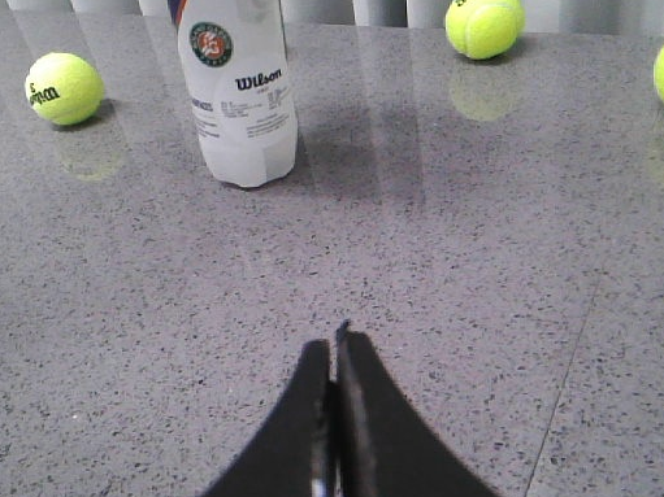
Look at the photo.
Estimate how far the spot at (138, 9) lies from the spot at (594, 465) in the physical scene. Around 882 mm.
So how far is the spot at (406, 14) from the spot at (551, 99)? About 276 mm apart.
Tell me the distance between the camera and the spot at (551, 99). Its depth is about 494 mm.
